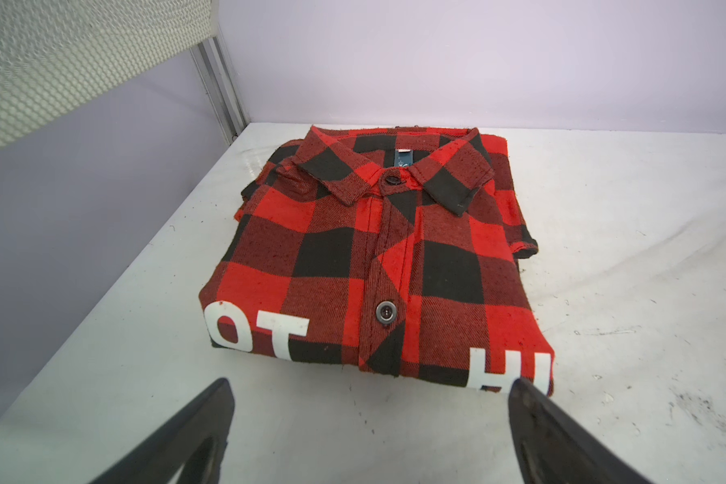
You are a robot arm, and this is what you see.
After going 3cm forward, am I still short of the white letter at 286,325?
Yes.
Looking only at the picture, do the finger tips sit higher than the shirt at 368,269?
No.
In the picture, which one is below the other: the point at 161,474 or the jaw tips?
In the picture, the point at 161,474 is below the jaw tips.
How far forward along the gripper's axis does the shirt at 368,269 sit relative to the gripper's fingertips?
About 8.0cm along the axis.
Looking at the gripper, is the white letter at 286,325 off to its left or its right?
I'd say left.
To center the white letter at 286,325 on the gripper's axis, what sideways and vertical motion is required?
The gripper should go 4.8cm to the left and 2.2cm down.
